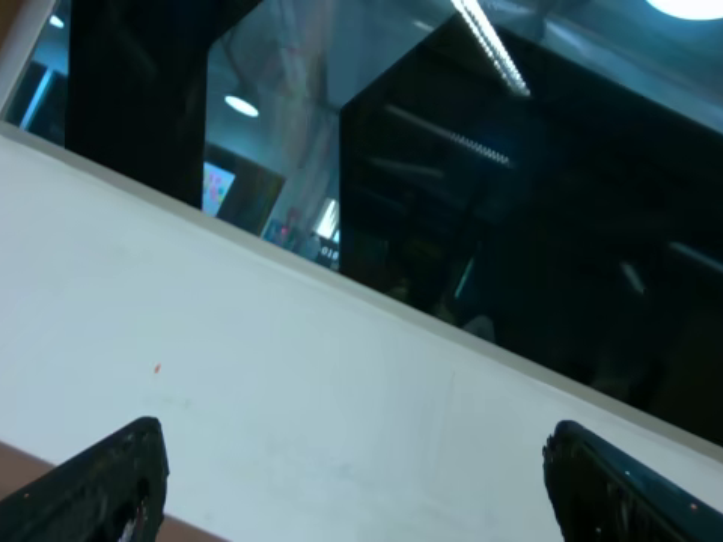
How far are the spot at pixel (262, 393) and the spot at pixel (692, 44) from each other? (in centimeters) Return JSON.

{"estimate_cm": 75.5}

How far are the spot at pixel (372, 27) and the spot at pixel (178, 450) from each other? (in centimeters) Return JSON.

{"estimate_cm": 62.0}

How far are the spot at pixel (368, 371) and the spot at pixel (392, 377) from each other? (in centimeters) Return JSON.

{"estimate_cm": 3.2}

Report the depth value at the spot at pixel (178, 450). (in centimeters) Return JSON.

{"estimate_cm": 62.6}

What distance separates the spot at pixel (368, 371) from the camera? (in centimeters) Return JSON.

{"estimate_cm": 63.4}

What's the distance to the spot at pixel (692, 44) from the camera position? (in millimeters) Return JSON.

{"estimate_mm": 676}

